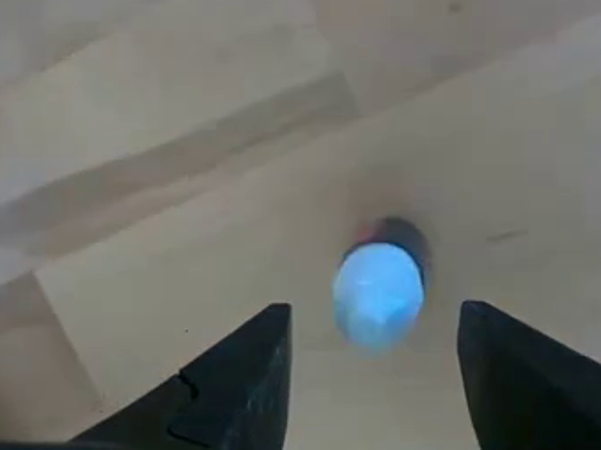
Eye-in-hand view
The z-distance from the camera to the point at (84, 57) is 6 inches.
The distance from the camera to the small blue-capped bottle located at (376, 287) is 5 inches.
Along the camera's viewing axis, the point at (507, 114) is 5 inches out.
